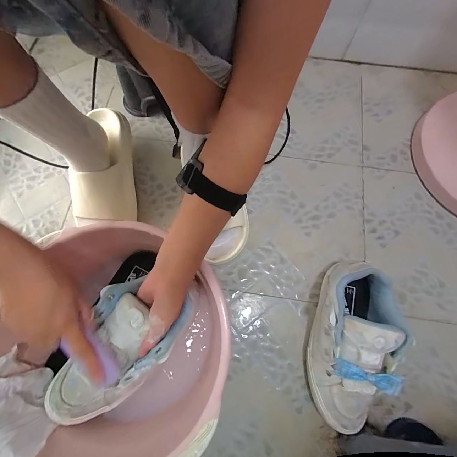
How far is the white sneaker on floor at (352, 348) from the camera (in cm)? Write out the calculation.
Edges: (378, 269), (338, 432)
True span ≈ 25.7 cm
Apparent span = √((378 - 338)² + (432 - 269)²) = 168 px
Focal length ≈ 230 px
Depth = focal length × true span / apparent span = 230 × 25.7 / 168 = 35.2 cm
